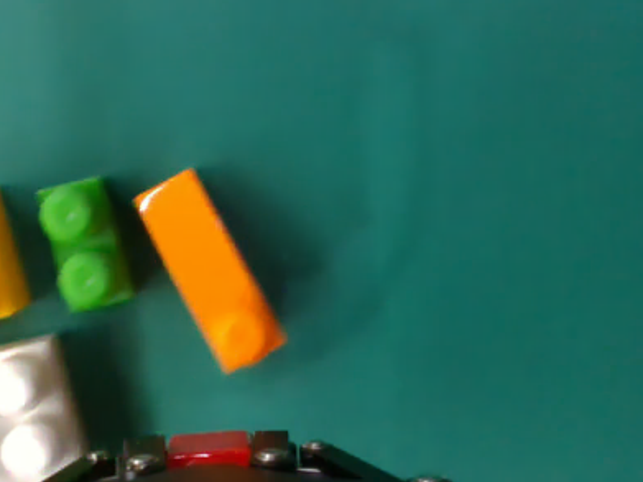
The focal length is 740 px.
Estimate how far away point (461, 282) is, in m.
0.39
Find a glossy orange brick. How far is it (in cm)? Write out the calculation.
Location: (209, 267)
Endpoints: (160, 183), (259, 361)
Size in pixels = sqrt((259 - 160)^2 + (361 - 183)^2) = 204 px
Physical size: about 9.9 cm
Depth = focal length * physical size / size in pixels = 740 * 9.9 / 204 = 35.9 cm
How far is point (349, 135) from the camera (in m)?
0.38
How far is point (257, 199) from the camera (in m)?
0.38
